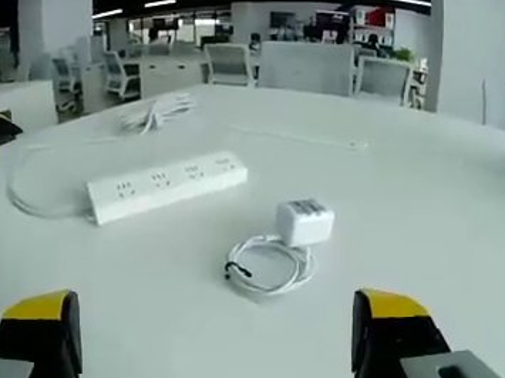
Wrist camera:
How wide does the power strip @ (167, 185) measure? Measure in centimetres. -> 4.7 cm
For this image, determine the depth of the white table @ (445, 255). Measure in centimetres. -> 23.7 cm
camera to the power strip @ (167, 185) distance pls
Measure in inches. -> 13.9 in
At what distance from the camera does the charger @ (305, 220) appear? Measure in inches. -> 10.1 in
